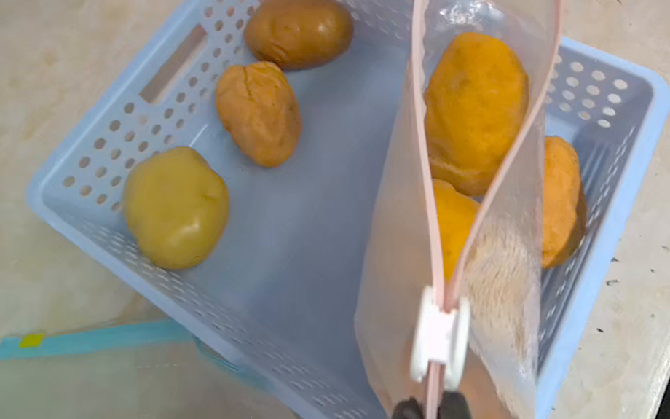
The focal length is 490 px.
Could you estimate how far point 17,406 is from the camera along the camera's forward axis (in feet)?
1.312

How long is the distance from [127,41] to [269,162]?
226 millimetres

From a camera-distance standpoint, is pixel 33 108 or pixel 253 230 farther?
pixel 33 108

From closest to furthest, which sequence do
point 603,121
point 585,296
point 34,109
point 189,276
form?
point 585,296 < point 603,121 < point 189,276 < point 34,109

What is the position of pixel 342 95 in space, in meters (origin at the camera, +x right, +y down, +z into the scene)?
(0.009, -0.091, 0.409)

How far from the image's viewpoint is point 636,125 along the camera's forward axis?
0.890 feet

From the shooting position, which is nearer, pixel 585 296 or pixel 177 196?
pixel 585 296

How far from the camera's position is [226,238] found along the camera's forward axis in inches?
15.47

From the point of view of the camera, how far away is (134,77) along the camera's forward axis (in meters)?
0.370

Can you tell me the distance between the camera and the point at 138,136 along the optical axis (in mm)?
394

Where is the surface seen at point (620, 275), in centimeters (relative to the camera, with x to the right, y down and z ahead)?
(19.4, 4.2, 30.9)

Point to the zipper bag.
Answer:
(401, 262)

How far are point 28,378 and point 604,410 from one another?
1.289 feet

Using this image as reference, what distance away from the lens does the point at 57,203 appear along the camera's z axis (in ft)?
1.189

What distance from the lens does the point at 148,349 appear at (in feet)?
1.267

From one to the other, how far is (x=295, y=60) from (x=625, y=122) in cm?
25.3

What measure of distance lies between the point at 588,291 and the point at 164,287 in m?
0.247

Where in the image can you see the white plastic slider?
[439, 336]

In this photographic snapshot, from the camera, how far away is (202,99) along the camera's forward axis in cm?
42.4
